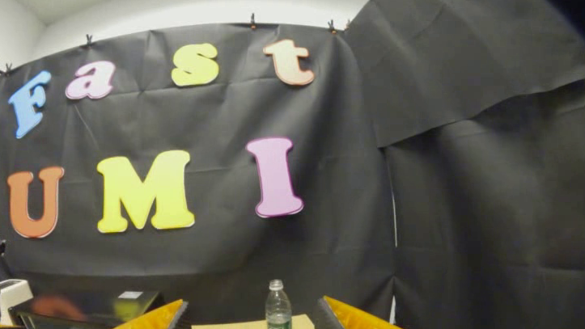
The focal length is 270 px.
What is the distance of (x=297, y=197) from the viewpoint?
0.905 metres

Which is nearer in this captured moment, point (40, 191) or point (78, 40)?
point (40, 191)

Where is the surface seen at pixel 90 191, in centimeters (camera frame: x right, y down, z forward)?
(-72.3, 8.4, 72.8)

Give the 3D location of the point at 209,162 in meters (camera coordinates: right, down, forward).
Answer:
(-0.289, -0.011, 0.887)

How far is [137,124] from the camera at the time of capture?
0.860 m

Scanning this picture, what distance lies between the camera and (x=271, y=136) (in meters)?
0.950

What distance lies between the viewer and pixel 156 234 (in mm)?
771

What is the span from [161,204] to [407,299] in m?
0.984

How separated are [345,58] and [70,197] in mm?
1342

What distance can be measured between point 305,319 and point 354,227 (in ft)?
1.342

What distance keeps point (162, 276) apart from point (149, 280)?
0.176 feet

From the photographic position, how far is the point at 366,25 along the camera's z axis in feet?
3.373

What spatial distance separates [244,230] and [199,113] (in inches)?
20.68

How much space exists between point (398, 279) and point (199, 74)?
1.212 metres

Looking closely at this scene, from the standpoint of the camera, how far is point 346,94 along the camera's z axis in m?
1.070

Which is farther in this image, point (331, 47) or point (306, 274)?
point (331, 47)

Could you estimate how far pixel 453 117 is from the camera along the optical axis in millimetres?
663

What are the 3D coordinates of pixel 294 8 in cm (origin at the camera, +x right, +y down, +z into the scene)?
(5.7, -102.6, 124.9)

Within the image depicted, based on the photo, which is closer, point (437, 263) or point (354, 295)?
point (437, 263)

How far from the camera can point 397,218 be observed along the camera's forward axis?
0.907m

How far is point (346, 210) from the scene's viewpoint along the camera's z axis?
927mm
